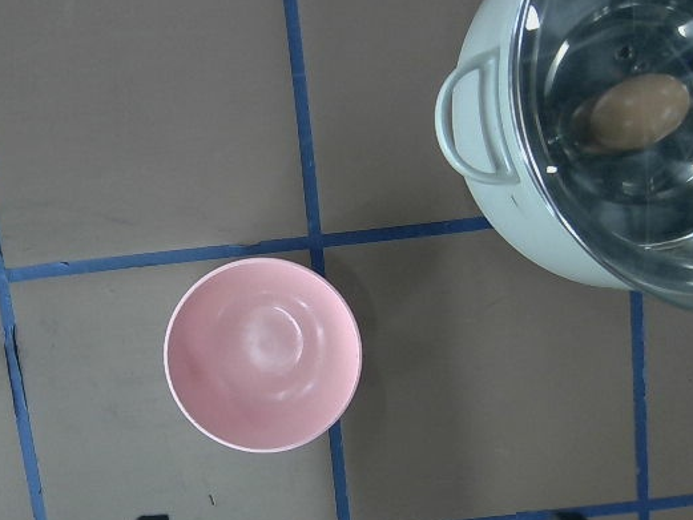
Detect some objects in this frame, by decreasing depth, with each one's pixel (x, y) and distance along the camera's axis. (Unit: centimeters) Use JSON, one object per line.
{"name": "pink bowl", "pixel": [261, 354], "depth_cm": 46.1}
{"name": "brown egg", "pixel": [641, 111], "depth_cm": 37.7}

